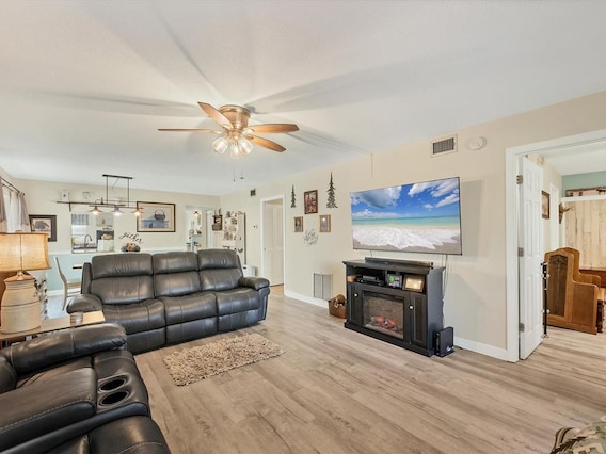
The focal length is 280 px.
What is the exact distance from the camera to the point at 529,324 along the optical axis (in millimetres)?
3036

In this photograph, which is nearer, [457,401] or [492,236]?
[457,401]

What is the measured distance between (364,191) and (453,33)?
2420mm

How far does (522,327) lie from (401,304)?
3.82 feet

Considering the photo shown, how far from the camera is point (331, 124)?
301 centimetres

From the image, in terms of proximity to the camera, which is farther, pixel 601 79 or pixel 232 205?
pixel 232 205

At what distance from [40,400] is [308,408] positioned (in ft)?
5.41

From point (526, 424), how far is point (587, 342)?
229 cm

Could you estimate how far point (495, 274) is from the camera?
2.97 m

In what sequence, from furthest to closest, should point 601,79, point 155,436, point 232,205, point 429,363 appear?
point 232,205
point 429,363
point 601,79
point 155,436

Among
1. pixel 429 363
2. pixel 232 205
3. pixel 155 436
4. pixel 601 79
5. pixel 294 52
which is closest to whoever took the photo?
pixel 155 436

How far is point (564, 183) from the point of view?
569cm

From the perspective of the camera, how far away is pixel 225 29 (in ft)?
5.22

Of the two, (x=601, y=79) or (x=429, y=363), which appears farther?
(x=429, y=363)

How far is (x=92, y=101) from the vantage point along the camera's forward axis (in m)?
2.41

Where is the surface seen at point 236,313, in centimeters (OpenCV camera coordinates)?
(-91, 118, 383)

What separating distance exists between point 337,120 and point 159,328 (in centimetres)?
306

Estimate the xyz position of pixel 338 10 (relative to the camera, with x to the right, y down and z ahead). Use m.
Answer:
(0.18, -1.13, 1.47)

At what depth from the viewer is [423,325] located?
3.04 meters

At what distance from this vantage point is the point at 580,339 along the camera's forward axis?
11.3 feet

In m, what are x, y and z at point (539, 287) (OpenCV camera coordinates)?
(2.74, 0.70, 3.31)

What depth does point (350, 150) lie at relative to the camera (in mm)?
3983

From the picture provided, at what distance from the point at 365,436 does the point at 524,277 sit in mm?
2335
